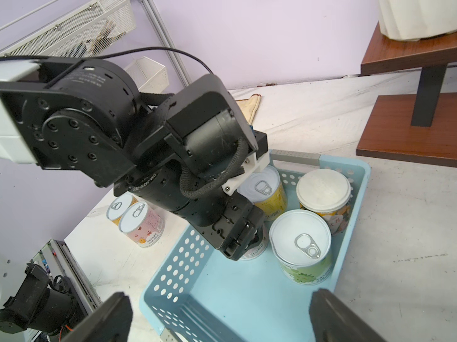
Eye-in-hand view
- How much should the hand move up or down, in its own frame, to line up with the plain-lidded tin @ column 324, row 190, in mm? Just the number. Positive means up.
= -46
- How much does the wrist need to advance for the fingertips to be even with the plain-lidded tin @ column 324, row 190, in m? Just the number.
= 0.184
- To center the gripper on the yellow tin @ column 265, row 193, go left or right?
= right
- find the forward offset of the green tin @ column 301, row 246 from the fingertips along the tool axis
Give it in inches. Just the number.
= 5.5
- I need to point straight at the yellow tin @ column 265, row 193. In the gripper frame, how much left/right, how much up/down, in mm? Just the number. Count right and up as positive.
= (+74, -78)
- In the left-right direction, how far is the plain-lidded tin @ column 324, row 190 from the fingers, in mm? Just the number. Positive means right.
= +139
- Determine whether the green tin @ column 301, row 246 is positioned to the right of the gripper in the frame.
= Yep.
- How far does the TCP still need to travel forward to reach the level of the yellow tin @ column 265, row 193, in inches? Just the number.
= 9.1
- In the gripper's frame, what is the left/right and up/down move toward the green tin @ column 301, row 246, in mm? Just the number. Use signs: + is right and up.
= (+102, -95)
